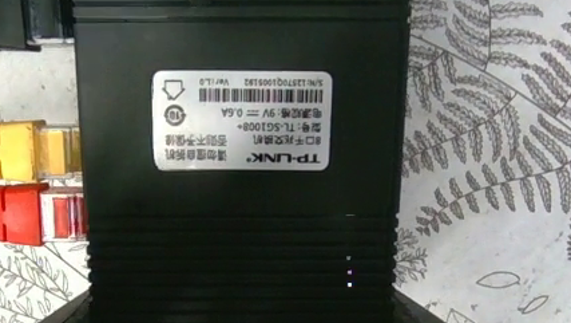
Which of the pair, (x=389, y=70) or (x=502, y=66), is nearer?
(x=389, y=70)

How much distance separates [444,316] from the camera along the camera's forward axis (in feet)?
0.59

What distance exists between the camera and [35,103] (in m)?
0.18

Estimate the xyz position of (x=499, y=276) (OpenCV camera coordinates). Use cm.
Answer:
(6.5, 3.5, 17.8)

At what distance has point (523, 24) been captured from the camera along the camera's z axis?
0.578 ft

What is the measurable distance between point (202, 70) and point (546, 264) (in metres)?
0.12

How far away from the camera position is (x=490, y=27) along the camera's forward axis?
0.579 feet

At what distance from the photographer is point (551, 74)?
0.578 feet

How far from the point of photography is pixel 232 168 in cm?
12.2

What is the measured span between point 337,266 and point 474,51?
0.09 metres

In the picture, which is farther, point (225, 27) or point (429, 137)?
point (429, 137)

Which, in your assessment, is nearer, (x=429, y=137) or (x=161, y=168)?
(x=161, y=168)

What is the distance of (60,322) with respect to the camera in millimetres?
111

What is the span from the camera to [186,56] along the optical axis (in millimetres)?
119

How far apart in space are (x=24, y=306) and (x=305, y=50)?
134mm

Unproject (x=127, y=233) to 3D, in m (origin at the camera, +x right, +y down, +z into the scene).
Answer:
(-0.035, 0.016, 0.123)

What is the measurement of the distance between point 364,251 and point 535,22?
0.10 metres

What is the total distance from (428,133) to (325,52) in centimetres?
6.9

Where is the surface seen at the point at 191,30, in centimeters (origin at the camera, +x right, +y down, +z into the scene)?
(-1.9, -2.6, 11.9)

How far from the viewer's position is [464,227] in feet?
0.59

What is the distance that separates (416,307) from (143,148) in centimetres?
6.8
